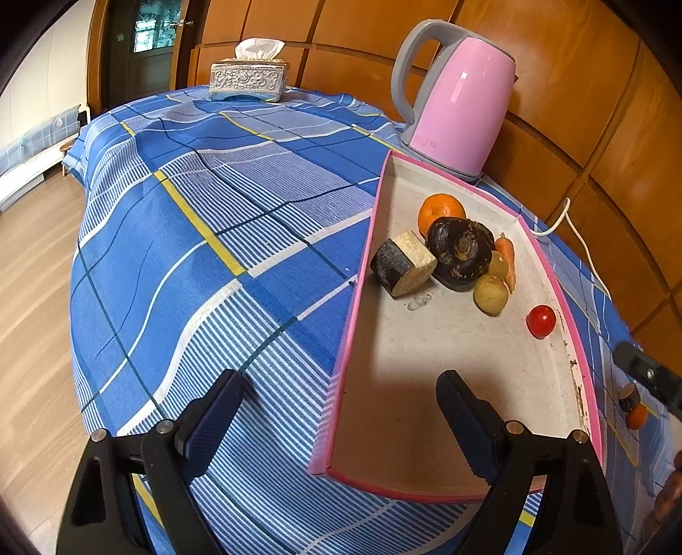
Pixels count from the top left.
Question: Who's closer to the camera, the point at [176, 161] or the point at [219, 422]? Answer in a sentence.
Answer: Comparing the point at [176, 161] with the point at [219, 422], the nearer to the camera is the point at [219, 422].

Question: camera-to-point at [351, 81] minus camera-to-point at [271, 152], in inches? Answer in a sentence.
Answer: In this image, the point at [351, 81] is behind the point at [271, 152] by roughly 10.3 inches.

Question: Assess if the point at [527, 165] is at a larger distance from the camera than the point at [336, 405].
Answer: Yes.

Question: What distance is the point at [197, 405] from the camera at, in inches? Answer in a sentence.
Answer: The estimated depth of the point at [197, 405] from the camera is 3.1 inches.

